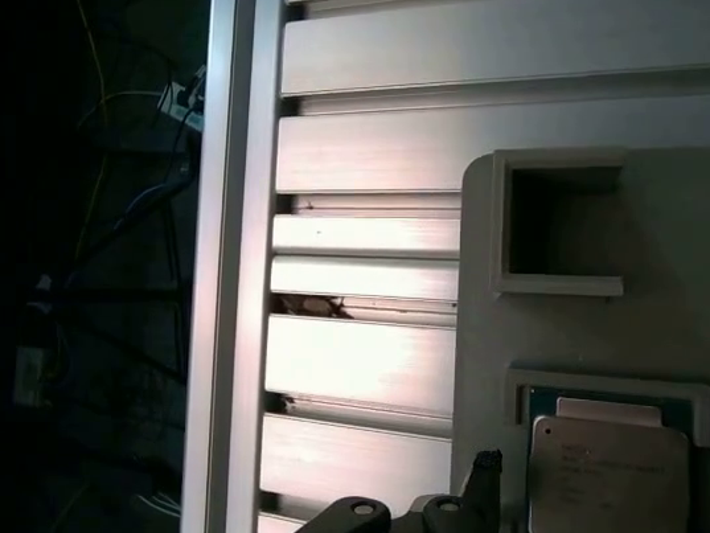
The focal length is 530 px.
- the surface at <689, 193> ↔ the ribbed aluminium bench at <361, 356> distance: 13 cm
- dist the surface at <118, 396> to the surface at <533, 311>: 128 cm
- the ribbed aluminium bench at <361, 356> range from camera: 21 cm
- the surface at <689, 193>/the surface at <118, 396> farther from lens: the surface at <118, 396>
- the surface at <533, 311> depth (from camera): 17 cm
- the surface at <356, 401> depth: 21 cm
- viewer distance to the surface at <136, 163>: 127 cm
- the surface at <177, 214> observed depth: 124 cm
